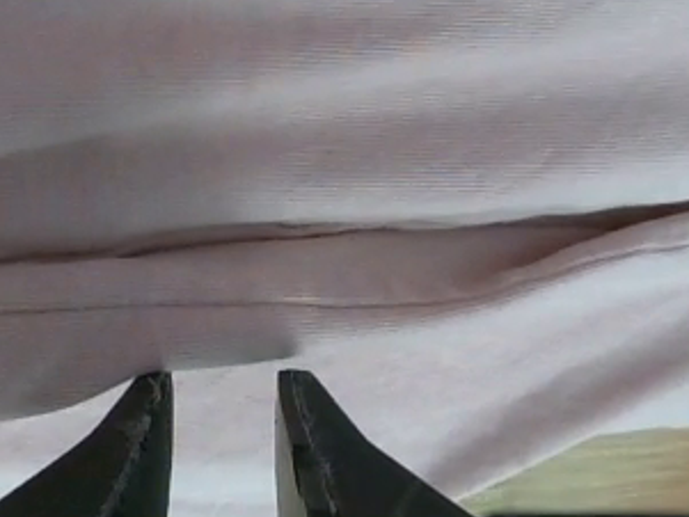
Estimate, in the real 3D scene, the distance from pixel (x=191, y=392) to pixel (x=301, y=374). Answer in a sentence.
Pixel (x=191, y=392) and pixel (x=301, y=374) are 44 mm apart.
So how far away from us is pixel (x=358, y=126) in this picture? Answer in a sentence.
Along the camera's viewing axis, pixel (x=358, y=126) is 148 mm out.
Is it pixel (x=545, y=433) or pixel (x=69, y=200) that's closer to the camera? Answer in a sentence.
Comparing pixel (x=545, y=433) and pixel (x=69, y=200), the smaller distance from the camera belongs to pixel (x=69, y=200).
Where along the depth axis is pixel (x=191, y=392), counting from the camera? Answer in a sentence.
Pixel (x=191, y=392) appears at a camera distance of 174 mm.
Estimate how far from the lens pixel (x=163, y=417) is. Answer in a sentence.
The camera's distance to pixel (x=163, y=417) comes out to 123 mm.
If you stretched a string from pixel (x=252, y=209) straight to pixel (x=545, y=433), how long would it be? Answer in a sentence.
Between pixel (x=252, y=209) and pixel (x=545, y=433), the distance is 132 mm.
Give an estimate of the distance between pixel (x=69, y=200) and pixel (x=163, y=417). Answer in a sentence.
A straight line from pixel (x=69, y=200) to pixel (x=163, y=417) would be 34 mm long.
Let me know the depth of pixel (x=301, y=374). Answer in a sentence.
In camera coordinates, pixel (x=301, y=374) has a depth of 138 mm.
